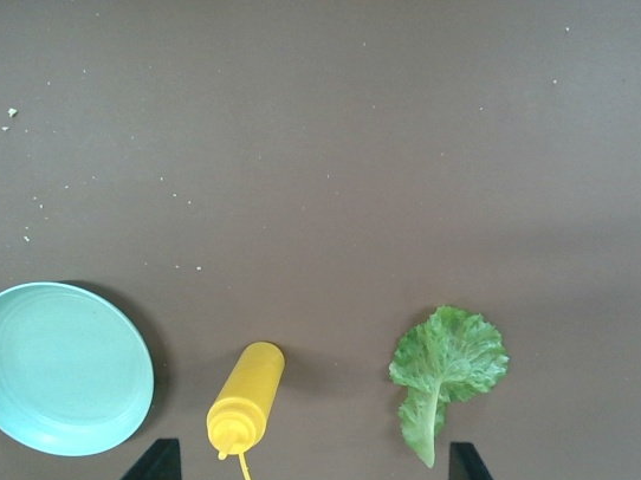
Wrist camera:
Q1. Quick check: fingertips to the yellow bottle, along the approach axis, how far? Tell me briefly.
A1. Looks like 18.2 centimetres.

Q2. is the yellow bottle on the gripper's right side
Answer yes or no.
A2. No

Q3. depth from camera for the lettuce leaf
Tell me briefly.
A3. About 48.0 centimetres from the camera.

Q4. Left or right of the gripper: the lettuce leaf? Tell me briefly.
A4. Pretty sure it's right.

